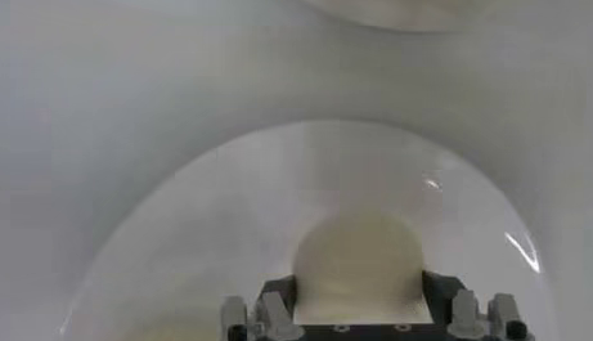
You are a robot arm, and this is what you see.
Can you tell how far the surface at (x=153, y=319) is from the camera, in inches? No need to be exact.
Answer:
Close to 10 in.
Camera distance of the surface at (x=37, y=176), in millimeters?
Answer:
242 mm or so.
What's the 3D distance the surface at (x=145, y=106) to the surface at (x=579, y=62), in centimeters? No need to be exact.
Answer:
30 cm or so.
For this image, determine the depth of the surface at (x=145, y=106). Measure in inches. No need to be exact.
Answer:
Roughly 10 in.
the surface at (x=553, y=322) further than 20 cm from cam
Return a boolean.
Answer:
True
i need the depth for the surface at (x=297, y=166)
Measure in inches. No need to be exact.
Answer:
10 in from the camera.
